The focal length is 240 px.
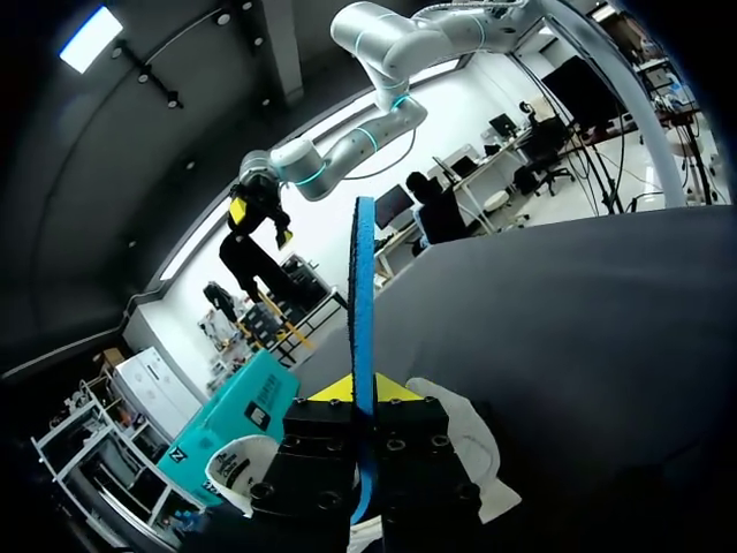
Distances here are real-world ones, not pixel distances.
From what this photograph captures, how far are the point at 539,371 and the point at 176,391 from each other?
3494 millimetres

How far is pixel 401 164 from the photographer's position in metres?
3.148

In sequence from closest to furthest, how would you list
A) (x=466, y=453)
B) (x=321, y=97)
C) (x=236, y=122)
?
(x=466, y=453) → (x=236, y=122) → (x=321, y=97)

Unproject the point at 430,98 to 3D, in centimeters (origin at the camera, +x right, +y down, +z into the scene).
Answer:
(105.4, -305.8, 309.3)

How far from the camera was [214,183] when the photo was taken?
2.507 meters

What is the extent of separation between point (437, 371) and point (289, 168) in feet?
1.746

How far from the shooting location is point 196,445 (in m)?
0.268

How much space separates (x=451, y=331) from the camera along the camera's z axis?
358 mm

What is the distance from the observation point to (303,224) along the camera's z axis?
10.062 ft

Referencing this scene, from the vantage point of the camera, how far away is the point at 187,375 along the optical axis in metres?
2.507

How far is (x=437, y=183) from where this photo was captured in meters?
1.924

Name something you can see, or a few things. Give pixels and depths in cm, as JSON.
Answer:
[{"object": "blue insole", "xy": [365, 300], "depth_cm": 8.4}]

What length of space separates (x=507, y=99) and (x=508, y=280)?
4.865 meters

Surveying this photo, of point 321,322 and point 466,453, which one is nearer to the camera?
point 466,453

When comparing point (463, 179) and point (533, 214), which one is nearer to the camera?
point (533, 214)

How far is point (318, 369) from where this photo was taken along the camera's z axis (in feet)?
2.219

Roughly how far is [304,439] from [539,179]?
3827 millimetres

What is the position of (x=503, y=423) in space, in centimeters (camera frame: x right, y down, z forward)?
(12.0, 12.3, 16.2)
